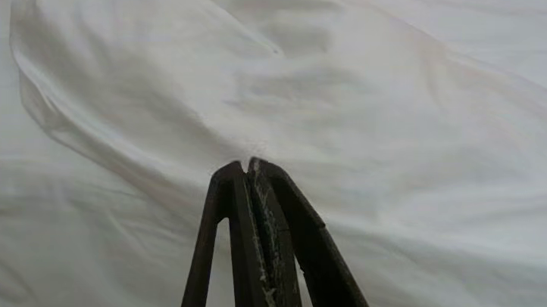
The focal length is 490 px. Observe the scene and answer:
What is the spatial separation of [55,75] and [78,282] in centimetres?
21.1

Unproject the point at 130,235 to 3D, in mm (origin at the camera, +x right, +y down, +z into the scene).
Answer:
(-132, 76, 439)

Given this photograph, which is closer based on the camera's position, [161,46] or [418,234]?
[418,234]

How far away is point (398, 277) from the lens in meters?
0.337

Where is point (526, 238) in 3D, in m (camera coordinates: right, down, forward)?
(0.164, 0.057, 0.335)

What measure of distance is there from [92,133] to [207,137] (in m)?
0.106

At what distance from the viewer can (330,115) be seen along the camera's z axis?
34.9cm

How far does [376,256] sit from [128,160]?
20.0cm

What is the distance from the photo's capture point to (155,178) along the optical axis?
1.229ft

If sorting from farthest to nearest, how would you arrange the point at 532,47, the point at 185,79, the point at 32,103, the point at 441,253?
1. the point at 532,47
2. the point at 32,103
3. the point at 185,79
4. the point at 441,253

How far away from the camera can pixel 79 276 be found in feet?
1.565

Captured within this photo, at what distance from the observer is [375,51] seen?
1.185 ft

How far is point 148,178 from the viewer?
379 millimetres

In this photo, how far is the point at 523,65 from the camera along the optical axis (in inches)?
19.17

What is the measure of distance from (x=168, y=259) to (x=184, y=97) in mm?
164

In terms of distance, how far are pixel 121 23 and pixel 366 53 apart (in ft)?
0.628

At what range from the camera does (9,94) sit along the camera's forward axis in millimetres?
456

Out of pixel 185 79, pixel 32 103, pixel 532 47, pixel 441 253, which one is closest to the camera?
pixel 441 253

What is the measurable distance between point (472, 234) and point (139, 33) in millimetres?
282

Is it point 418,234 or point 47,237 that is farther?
point 47,237

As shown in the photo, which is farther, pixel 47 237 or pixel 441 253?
pixel 47 237

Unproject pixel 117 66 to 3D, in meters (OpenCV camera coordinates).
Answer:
(-0.124, -0.069, 0.384)

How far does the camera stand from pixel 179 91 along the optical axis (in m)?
0.368
